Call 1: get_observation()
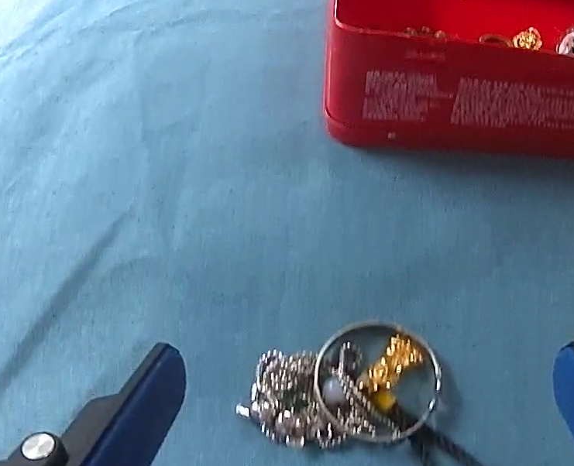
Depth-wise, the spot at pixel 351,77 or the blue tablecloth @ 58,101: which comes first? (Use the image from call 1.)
The spot at pixel 351,77

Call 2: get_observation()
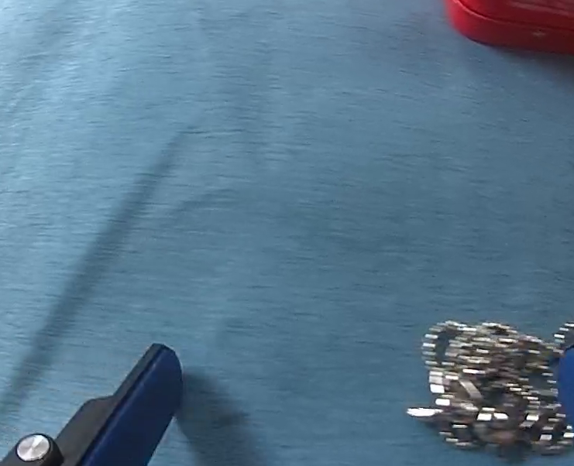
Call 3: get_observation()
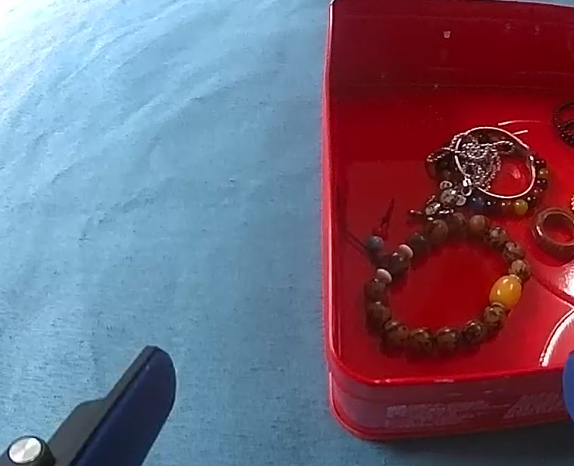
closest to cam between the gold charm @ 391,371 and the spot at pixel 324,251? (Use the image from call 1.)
The gold charm @ 391,371

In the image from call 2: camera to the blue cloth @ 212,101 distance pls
170 millimetres

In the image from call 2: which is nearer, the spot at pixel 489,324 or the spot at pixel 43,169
The spot at pixel 489,324

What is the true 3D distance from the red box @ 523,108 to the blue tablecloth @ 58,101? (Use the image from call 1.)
279 millimetres

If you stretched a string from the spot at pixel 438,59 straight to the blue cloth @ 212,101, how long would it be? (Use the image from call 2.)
89 millimetres

